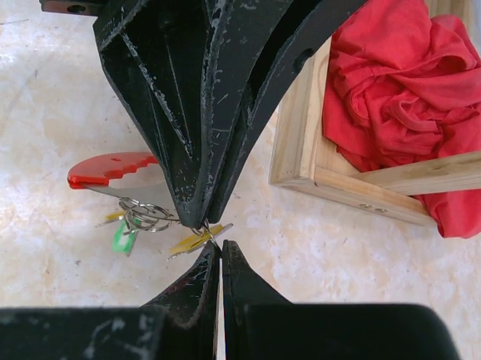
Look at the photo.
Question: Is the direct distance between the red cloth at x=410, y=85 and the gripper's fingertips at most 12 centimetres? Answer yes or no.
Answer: no

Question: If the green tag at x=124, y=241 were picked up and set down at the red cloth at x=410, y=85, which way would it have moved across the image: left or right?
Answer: right

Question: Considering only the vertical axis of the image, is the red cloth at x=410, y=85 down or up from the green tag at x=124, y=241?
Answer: up

